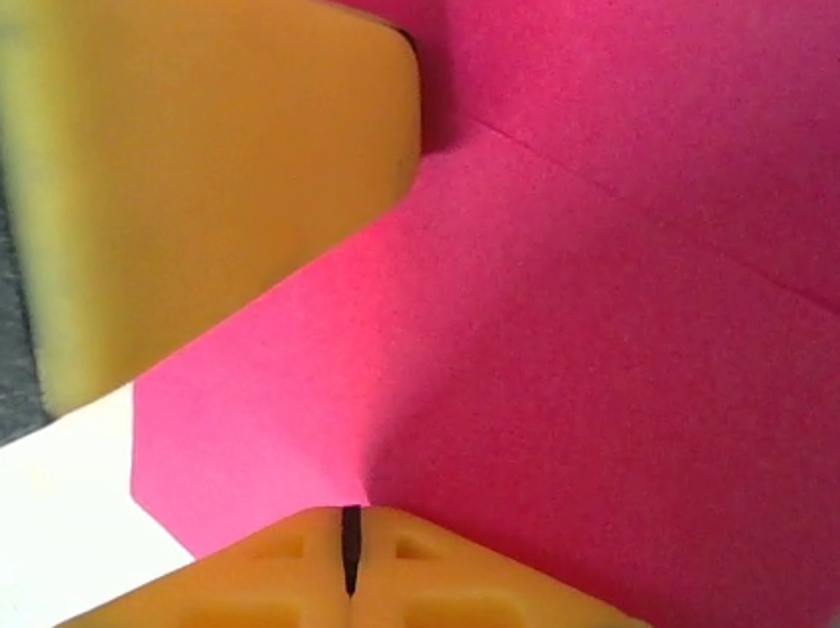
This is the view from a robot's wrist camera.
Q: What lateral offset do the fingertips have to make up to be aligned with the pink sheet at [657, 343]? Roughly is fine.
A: Right: 1 inch
